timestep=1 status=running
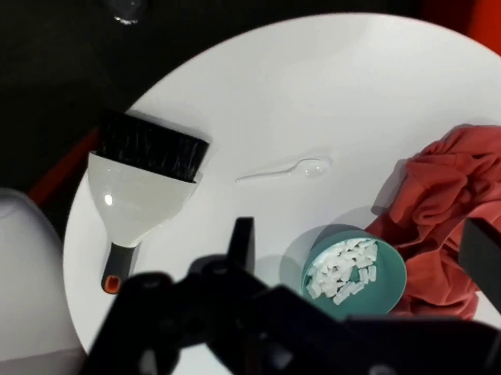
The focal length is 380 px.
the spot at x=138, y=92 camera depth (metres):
1.348
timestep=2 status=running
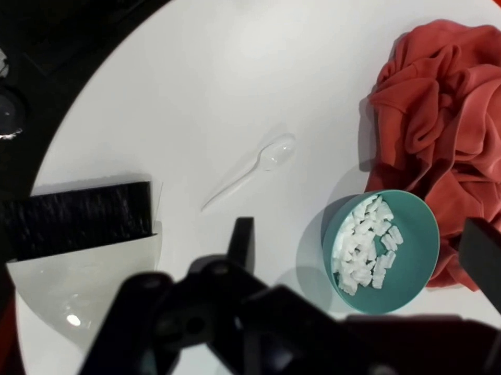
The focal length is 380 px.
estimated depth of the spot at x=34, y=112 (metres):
1.137
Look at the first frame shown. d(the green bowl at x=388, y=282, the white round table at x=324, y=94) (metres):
0.330
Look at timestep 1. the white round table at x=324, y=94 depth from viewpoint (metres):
0.549
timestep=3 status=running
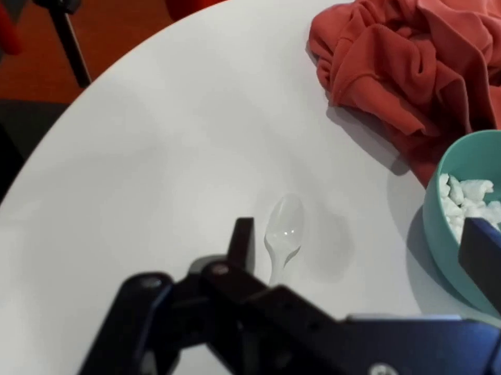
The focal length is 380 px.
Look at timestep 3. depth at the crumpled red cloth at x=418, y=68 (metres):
0.343
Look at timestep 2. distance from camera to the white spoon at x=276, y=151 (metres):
0.500
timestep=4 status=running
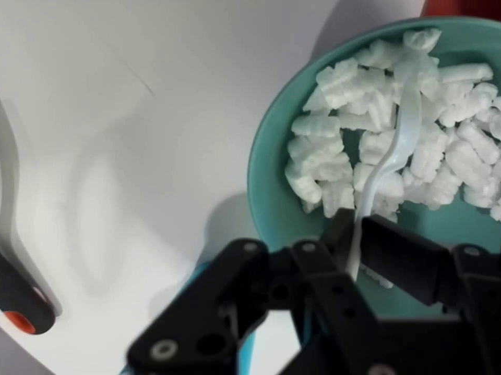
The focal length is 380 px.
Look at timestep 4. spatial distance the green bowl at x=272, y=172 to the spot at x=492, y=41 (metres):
0.123
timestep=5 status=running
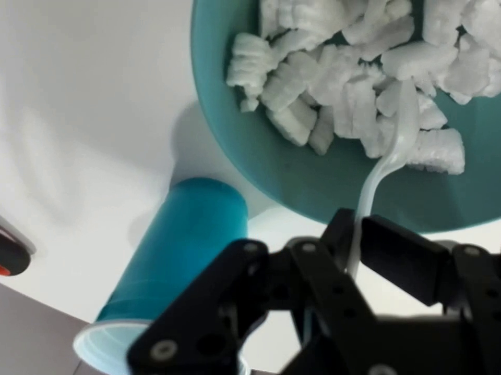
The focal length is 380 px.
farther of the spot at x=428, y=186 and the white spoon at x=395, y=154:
spot at x=428, y=186
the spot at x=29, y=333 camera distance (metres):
0.957
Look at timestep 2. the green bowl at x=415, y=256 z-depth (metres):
0.542
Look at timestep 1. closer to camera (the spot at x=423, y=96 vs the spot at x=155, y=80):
spot at x=423, y=96
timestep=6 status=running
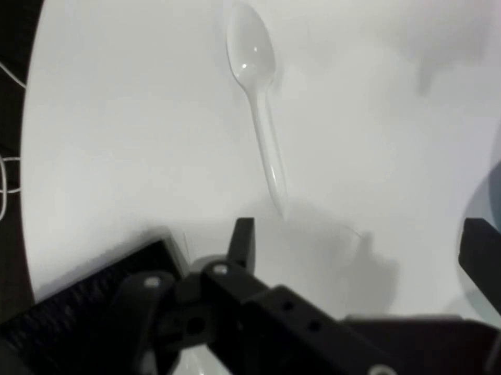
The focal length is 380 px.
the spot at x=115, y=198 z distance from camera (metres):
0.283
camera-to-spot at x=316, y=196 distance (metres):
0.274
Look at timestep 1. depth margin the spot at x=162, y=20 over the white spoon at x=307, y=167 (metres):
0.664
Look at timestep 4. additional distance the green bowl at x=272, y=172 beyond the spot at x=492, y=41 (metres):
0.056
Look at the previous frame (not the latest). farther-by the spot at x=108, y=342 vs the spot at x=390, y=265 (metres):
0.065
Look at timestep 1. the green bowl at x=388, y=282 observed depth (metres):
0.625
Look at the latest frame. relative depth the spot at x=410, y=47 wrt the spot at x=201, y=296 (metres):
0.137
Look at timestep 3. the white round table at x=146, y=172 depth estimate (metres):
0.330
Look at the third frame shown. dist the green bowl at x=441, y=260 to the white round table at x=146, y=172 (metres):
0.250
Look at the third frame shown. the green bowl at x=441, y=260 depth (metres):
0.288
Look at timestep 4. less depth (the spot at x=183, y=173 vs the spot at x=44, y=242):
spot at x=183, y=173
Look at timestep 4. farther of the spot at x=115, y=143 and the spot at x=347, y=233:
spot at x=115, y=143
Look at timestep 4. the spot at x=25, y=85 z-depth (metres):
0.279
